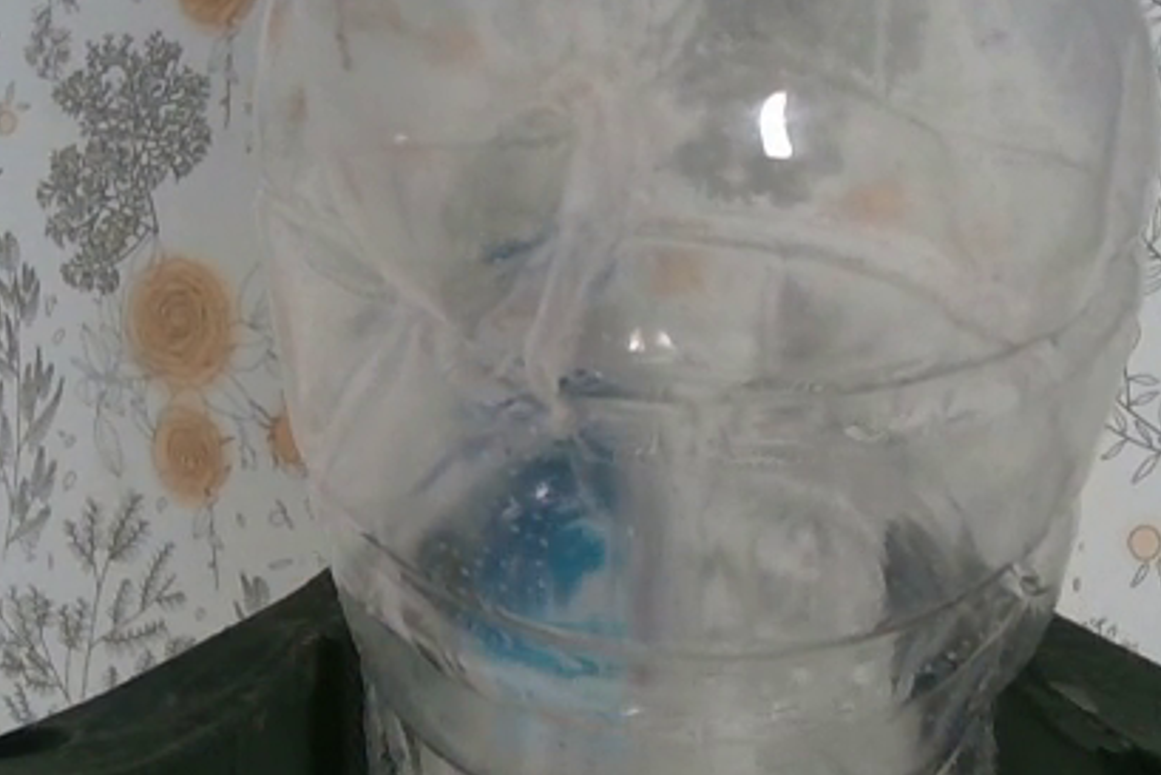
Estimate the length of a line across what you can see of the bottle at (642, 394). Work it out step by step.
Physical size: about 23.6 cm
Edges: (290, 394), (1111, 394)
Apparent size = 1111 - 290 = 821 px
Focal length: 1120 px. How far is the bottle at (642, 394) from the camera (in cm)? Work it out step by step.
Distance = focal length * physical size / apparent size = 1120 * 23.6 / 821 = 32.2 cm
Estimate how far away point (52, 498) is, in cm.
37.1
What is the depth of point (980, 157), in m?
0.29
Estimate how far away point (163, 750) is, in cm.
7.2
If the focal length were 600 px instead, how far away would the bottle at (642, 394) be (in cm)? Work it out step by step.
Distance = focal length * physical size / apparent size = 600 * 23.6 / 821 = 17.2 cm
